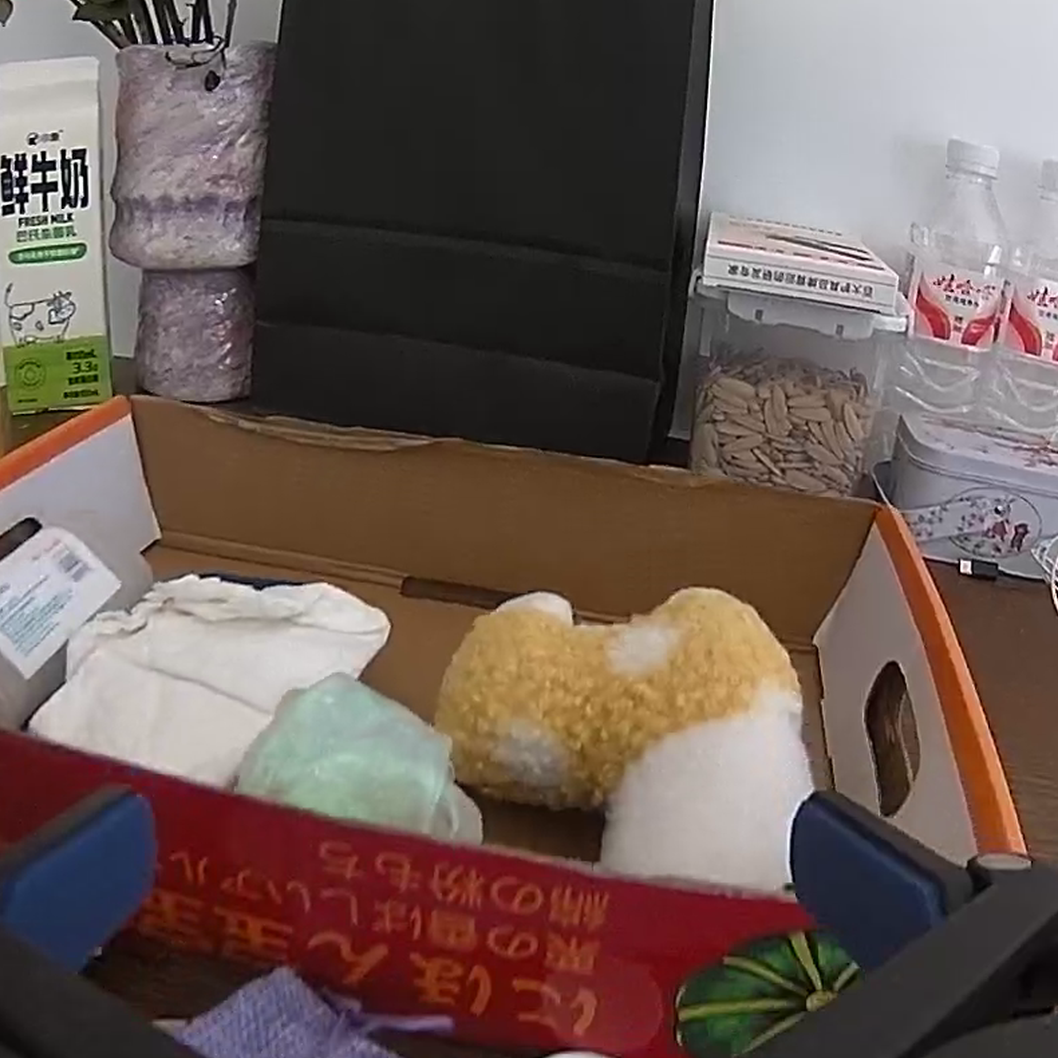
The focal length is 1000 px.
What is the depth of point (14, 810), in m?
0.21
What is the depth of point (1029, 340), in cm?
51.1
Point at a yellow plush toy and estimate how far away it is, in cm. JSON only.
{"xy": [663, 718], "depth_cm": 24.7}
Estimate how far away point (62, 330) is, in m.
0.59
